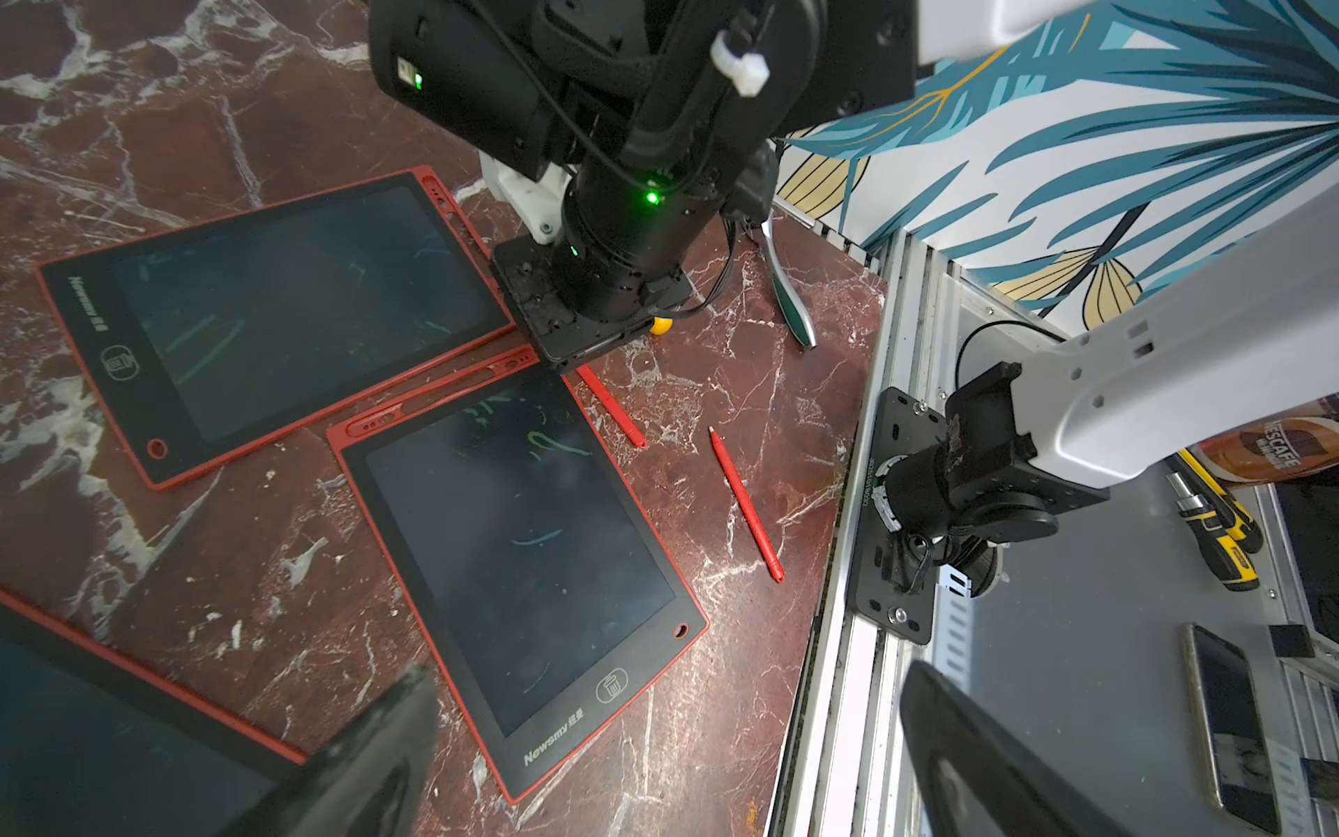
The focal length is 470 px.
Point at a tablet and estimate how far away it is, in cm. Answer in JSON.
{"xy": [234, 323], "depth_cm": 28.2}
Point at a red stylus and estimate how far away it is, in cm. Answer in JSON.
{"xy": [718, 443], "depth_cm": 36.5}
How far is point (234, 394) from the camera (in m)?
0.269
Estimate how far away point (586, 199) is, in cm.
19.0
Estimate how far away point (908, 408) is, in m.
0.436
